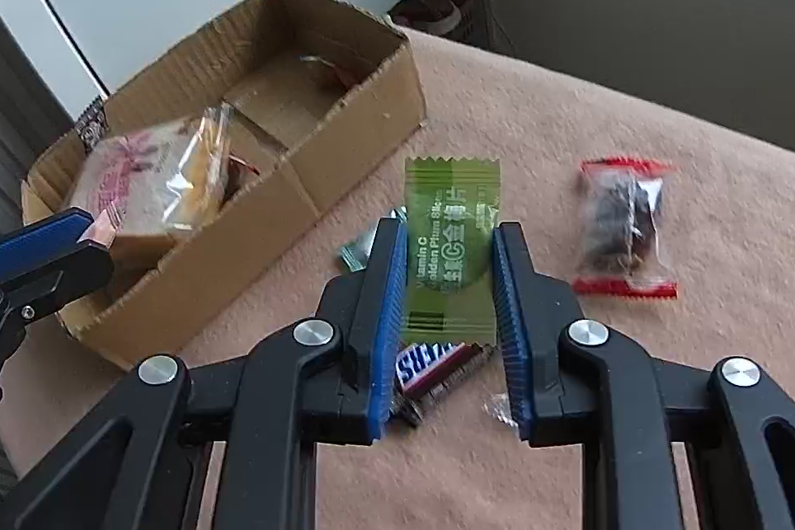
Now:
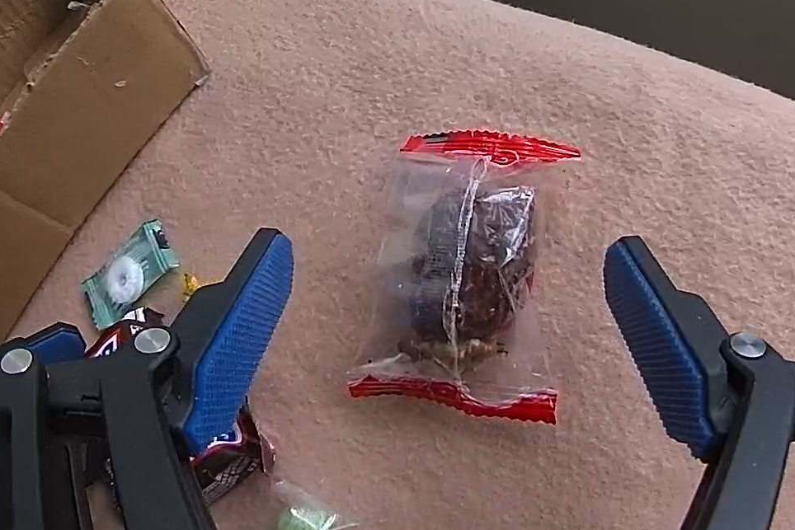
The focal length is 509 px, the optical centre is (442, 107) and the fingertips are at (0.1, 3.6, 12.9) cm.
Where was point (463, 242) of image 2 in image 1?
[632, 202]
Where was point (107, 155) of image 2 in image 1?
[360, 165]
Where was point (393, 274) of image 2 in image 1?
[593, 222]
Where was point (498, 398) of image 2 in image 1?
[647, 286]
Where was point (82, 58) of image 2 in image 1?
[375, 94]
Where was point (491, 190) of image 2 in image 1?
[639, 181]
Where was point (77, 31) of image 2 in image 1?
[376, 75]
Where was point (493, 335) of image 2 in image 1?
[645, 253]
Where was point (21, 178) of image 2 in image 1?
[311, 170]
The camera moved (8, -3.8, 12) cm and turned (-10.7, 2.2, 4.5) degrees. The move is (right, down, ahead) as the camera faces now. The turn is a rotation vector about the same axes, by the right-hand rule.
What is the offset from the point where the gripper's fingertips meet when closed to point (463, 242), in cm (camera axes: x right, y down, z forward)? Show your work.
Same point in image 1: (632, 202)
Lens distortion: small
With the camera's turn undone = (632, 202) rotated by (10.7, -2.2, -4.5) degrees = (610, 91)
Shift in y = 91 − 242 = -151 px
Pixels from centre = 91 − 107 = -16 px
Depth = (focal length × move down − pixels from centre × move ahead) / shift = (509 × (-3.8) − (-16) × 12) / (-151) = (-1934.2 − (-192)) / (-151) = -1742.2 / (-151) = 11.5 cm
Right of the camera = (x − centre x) × depth / focal length = (463 − 442) × 11.5 / 509 = 0.5 cm
Down from the camera = (y − centre y) × depth / focal length = (242 − 107) × 11.5 / 509 = 3.1 cm
Offset = (right, down, depth) − fingertips = (0.5, 3.1, 11.5) − (0.1, 3.6, 12.9) = (0.4, -0.5, -1.4) cm
Between the fingers? yes
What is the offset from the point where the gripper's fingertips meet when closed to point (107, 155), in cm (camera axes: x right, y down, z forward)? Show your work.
Same point in image 1: (360, 165)
Lens distortion: too large to triangulate
Depth by eye ≈ 17.5 cm
Right of the camera ≈ -13.7 cm
Down from the camera ≈ 2.0 cm
Offset = (right, down, depth) − fingertips = (-13.7, 2.0, 17.5) − (0.1, 3.6, 12.9) = (-13.8, -1.6, 4.6) cm
Between the fingers? no
